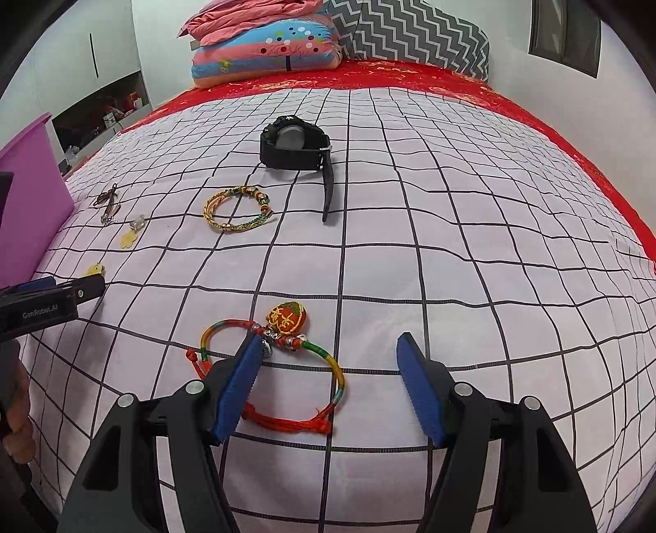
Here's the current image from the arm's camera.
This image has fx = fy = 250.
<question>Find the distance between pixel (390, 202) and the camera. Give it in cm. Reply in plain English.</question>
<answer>It's roughly 18.4 centimeters from the lens.</answer>
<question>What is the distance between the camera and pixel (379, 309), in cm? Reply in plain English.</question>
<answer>Depth: 13.0 centimeters.</answer>
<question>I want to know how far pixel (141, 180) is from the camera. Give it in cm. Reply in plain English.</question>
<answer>Approximately 24.7 centimeters.</answer>
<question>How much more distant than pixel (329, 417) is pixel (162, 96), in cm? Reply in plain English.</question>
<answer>Close to 131.2 centimeters.</answer>
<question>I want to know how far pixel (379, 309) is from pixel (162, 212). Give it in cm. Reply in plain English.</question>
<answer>The distance is about 21.6 centimeters.</answer>
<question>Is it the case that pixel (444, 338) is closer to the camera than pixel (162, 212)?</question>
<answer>yes</answer>
